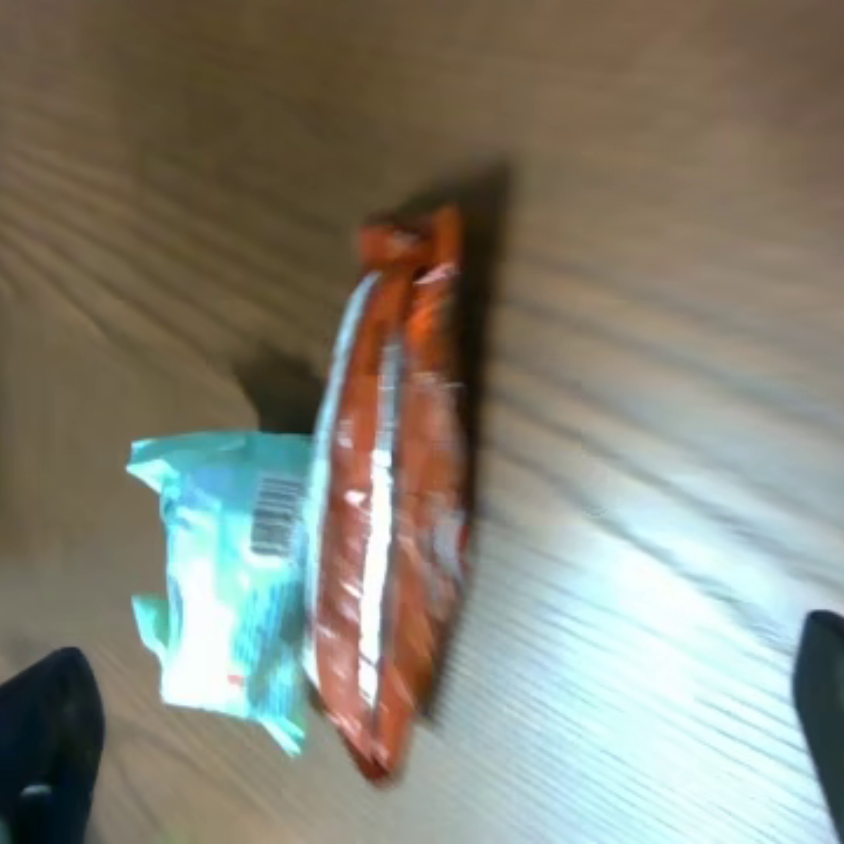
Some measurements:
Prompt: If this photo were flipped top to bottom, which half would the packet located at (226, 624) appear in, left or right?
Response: left

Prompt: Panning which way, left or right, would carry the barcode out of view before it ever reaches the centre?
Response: right

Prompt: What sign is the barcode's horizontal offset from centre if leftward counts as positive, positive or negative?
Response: positive

